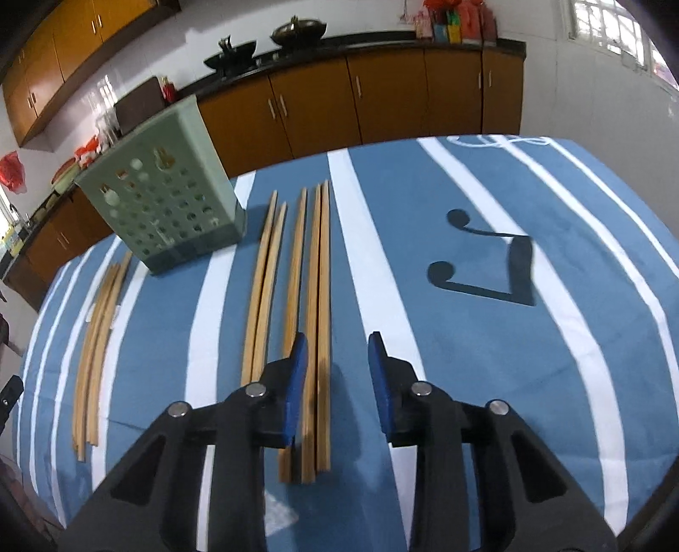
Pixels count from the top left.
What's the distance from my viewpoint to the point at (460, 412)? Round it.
Estimated at 7 centimeters.
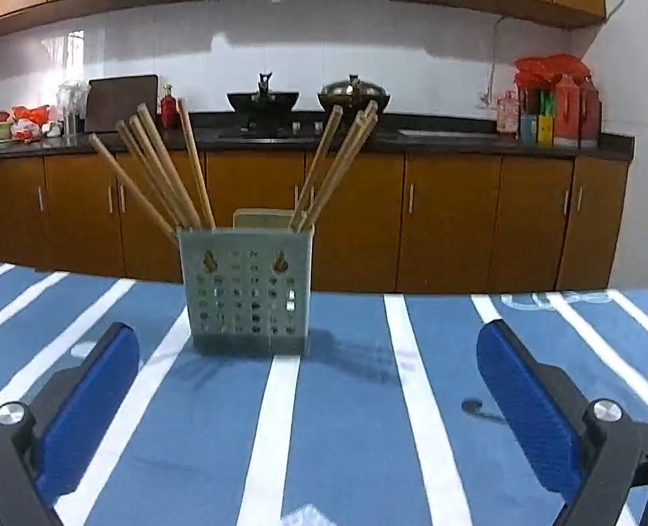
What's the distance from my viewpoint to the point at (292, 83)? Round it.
Estimated at 191 centimeters.
